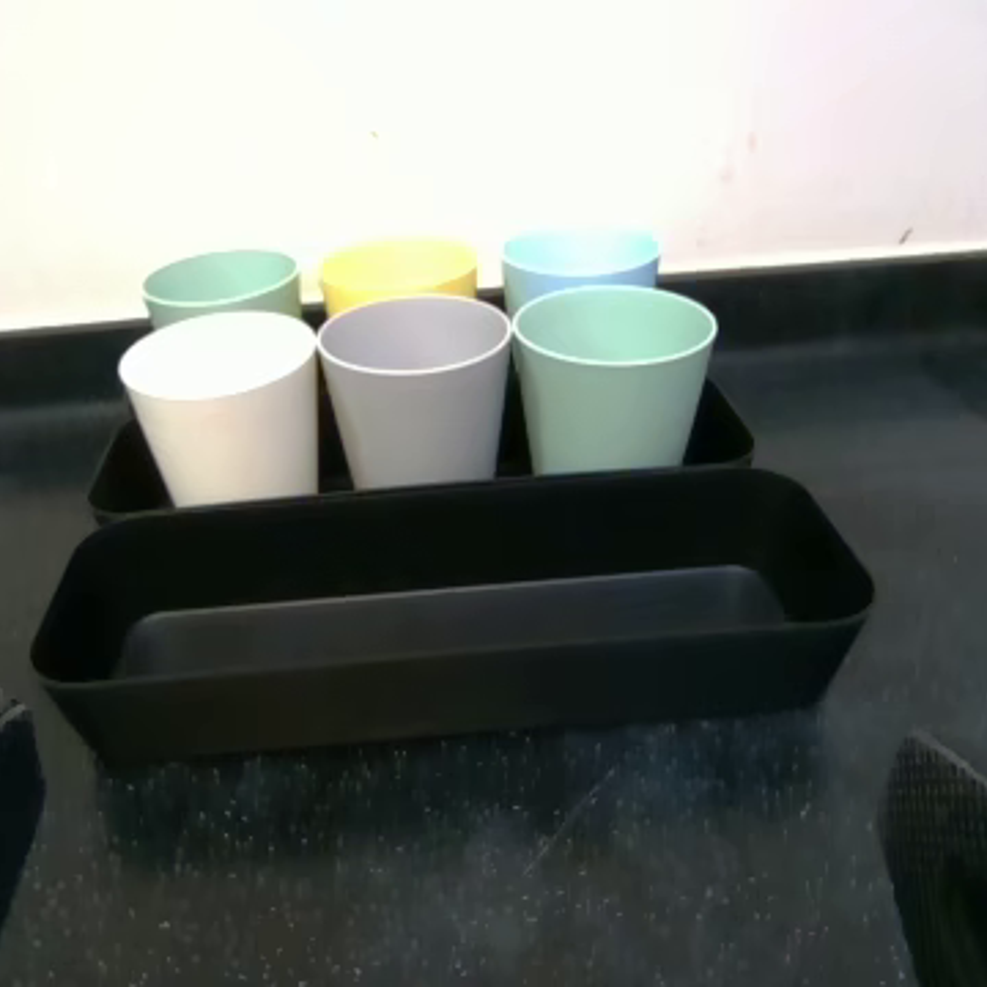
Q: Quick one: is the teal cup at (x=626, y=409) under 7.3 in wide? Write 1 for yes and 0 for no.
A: 1
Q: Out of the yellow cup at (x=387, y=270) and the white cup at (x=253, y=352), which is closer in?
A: The white cup is in front.
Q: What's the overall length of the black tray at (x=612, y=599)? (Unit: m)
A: 0.285 m.
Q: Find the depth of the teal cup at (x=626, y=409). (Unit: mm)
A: Somewhere near 354 mm.
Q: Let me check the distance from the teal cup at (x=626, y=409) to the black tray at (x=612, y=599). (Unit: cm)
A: It comes to 7.6 cm.
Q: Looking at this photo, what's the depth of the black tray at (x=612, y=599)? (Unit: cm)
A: About 35.8 cm.
